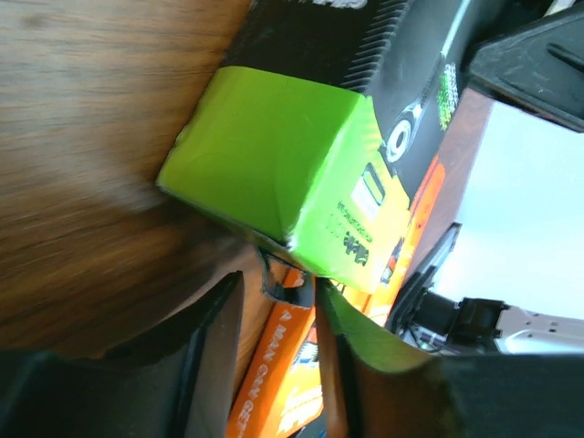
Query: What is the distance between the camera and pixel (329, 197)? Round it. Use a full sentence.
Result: Pixel (329, 197) is at a depth of 10 cm.
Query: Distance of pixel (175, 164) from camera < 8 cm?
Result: No.
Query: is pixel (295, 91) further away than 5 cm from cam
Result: Yes.
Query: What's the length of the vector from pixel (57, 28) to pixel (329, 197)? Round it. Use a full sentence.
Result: Between pixel (57, 28) and pixel (329, 197), the distance is 8 cm.
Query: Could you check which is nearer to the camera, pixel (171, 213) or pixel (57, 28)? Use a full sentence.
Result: Of the two, pixel (171, 213) and pixel (57, 28), the one nearest the camera is pixel (57, 28).
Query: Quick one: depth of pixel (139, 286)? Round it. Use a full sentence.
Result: From the viewpoint of this photo, pixel (139, 286) is 12 cm away.
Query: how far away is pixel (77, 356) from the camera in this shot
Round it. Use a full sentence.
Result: The depth of pixel (77, 356) is 11 cm.
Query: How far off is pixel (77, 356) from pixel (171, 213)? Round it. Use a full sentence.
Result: The straight-line distance between pixel (171, 213) and pixel (77, 356) is 5 cm.
